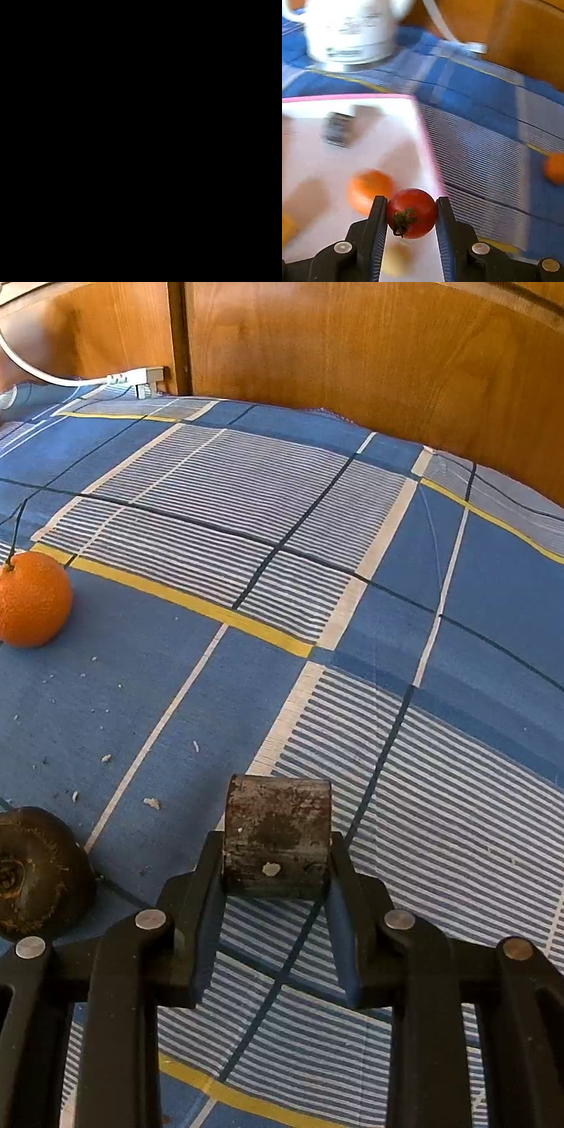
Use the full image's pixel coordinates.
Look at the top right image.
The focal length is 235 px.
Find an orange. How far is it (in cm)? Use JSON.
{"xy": [370, 188], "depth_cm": 17.4}
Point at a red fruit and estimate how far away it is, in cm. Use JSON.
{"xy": [412, 213], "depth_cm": 10.6}
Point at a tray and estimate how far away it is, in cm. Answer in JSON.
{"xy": [336, 101], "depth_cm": 25.5}
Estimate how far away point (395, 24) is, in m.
0.344
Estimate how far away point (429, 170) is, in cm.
21.0
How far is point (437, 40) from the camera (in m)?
0.472
